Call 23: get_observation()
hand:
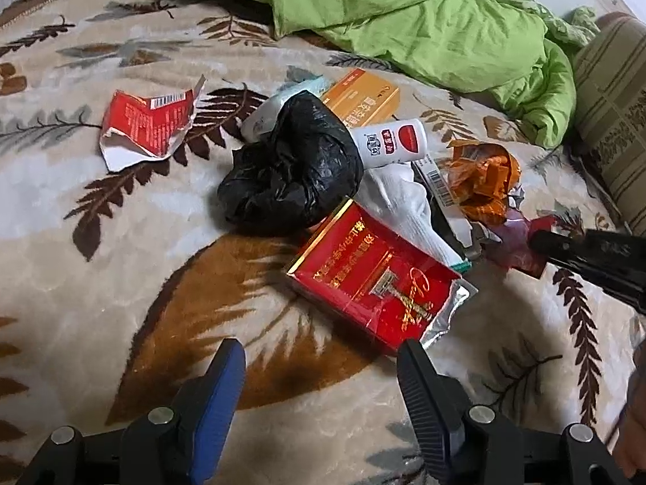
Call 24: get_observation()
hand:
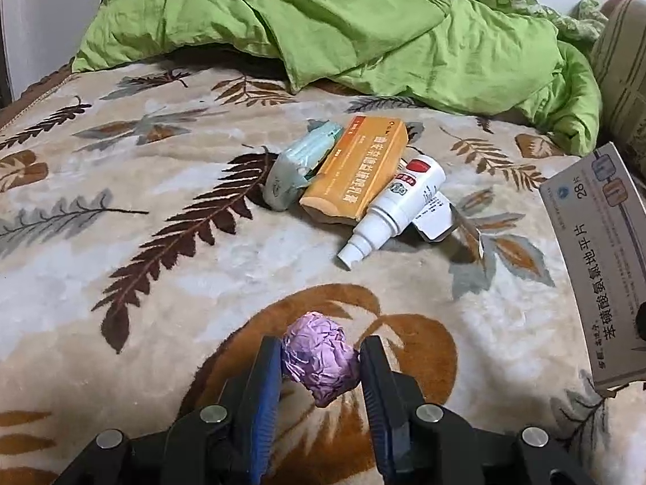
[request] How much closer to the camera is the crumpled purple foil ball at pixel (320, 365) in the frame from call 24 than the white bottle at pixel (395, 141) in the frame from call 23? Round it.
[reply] 0.11 m.
